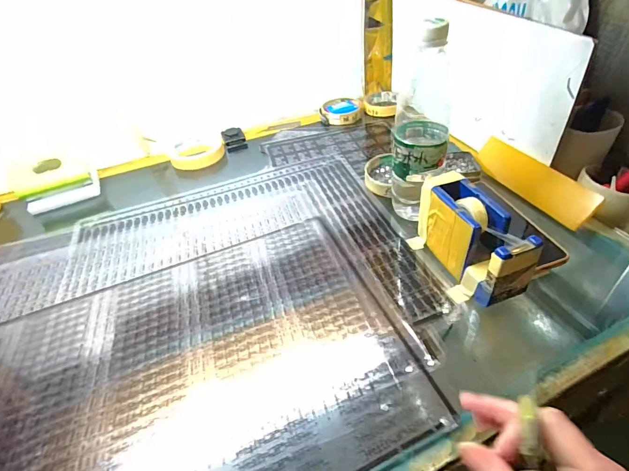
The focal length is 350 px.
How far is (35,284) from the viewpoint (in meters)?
0.450

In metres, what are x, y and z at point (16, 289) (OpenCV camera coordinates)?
(-0.350, 0.064, 0.445)

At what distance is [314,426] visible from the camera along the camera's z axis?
0.284 m

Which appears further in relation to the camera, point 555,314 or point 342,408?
point 555,314

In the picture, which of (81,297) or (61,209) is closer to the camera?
(81,297)

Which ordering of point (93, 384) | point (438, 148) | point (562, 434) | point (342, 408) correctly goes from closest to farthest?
point (562, 434) < point (342, 408) < point (93, 384) < point (438, 148)

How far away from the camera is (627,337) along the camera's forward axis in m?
0.312

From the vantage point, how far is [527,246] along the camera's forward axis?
0.298 m

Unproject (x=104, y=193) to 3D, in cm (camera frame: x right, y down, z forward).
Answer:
(-35.8, -7.1, 63.4)

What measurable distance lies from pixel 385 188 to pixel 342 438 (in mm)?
335

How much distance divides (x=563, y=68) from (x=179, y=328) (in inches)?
20.38

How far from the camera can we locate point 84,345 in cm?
37.0

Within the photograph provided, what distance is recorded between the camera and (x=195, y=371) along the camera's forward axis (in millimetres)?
333

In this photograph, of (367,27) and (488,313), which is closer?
(488,313)

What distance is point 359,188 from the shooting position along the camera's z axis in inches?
20.74

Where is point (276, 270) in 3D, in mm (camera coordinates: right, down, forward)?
(-43, 42, 418)

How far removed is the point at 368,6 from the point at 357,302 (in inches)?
24.19

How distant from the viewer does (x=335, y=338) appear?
1.122 feet

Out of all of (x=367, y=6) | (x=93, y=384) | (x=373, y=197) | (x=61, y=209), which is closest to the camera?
(x=93, y=384)

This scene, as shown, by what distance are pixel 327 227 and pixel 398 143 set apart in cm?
14.1

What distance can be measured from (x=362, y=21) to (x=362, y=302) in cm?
60.5

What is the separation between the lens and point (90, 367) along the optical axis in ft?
1.150

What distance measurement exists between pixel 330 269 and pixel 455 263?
138 millimetres
